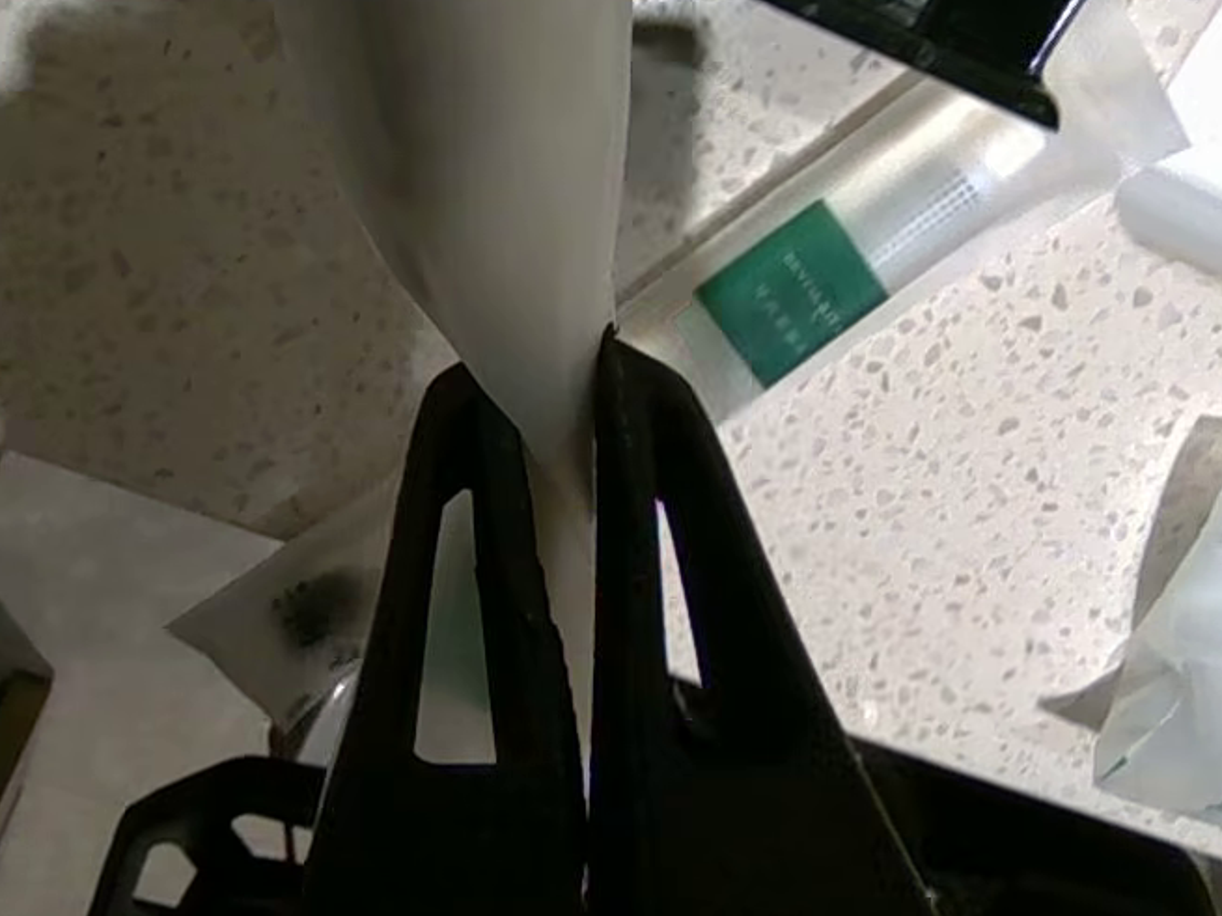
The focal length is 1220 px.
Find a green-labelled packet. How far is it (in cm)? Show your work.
Position in the image: (846, 267)
Edges: (728, 340), (855, 248)
Span in the image = √((855 − 728)² + (340 − 248)²) = 157 px
Real span ≈ 2.8 cm
Depth = focal length × real span ÷ span in the image = 1220 × 2.8 ÷ 157 = 21.8 cm
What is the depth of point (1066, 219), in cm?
23.0
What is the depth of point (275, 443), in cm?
25.2
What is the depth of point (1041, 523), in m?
0.26
